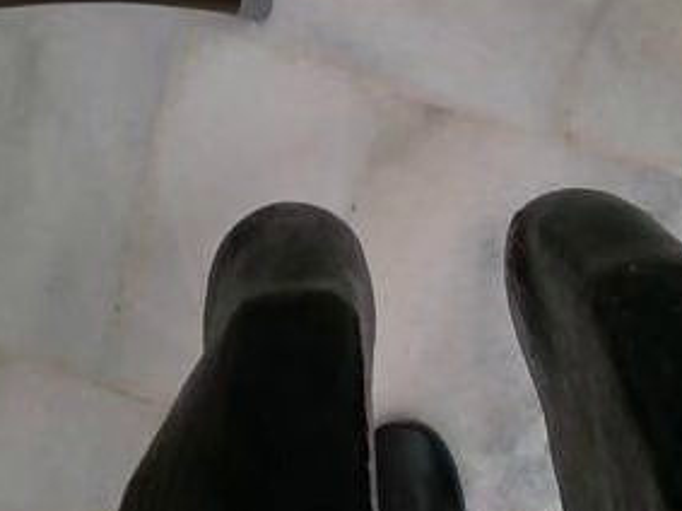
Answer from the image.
Comparing the spot at pixel (184,121) with the spot at pixel (637,232), the object at greater depth is the spot at pixel (184,121).
The spot at pixel (613,121) is at a depth of 26.1 in.
The distance separating the spot at pixel (613,121) and the spot at pixel (51,174) is roughly 15.6 in.
The segment joining the spot at pixel (386,210) and the spot at pixel (184,121) has a length of 6.2 in.
